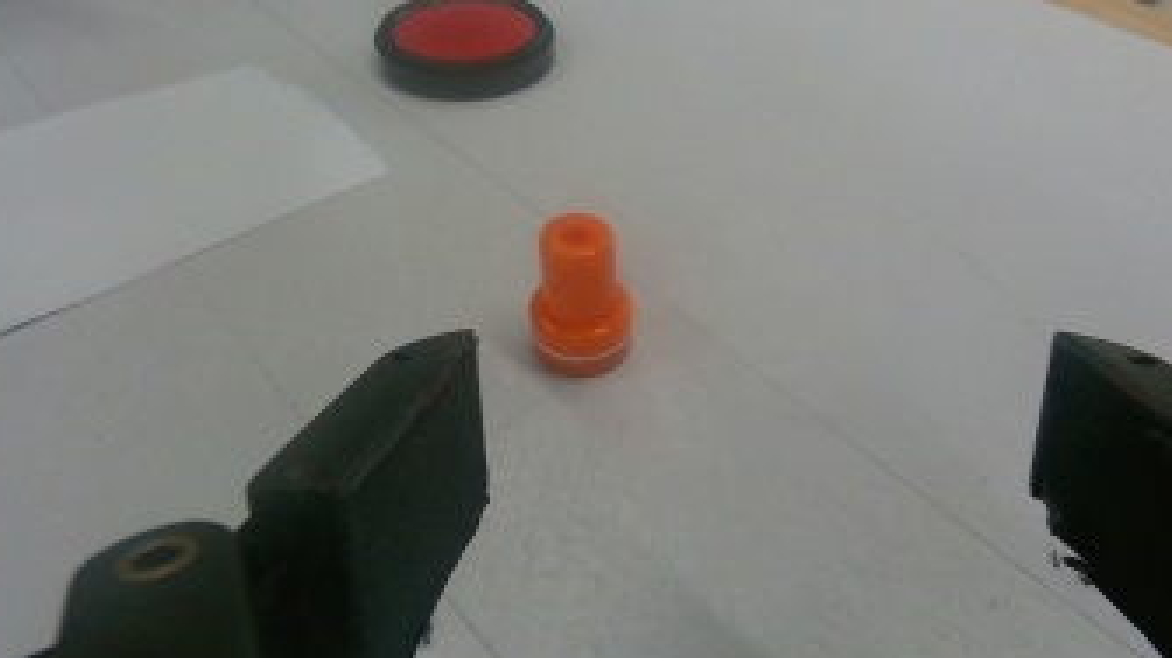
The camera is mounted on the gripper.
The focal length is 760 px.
Question: If the camera were pointing due north, would the white paper slip be west or east of the shallow orange cap at [582, 299]?
Answer: West

Question: For someone opposite the camera, to bring the white paper slip closer to the shallow orange cap at [582, 299], should I say move it to your left or right?
Answer: Left

Question: For a loop over y counting down from height-1 in top-left-origin pixel coordinates, which is reached first, the shallow orange cap at [582, 299] or the white paper slip?
Answer: The shallow orange cap

